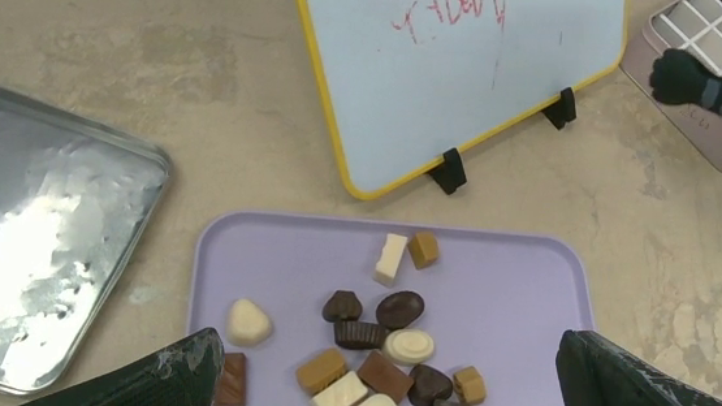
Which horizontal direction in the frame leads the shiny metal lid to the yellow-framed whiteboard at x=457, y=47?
right
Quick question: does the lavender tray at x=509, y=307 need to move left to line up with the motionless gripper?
yes
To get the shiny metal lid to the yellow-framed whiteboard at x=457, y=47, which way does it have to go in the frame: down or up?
up
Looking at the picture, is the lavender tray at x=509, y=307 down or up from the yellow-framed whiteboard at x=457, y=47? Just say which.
down
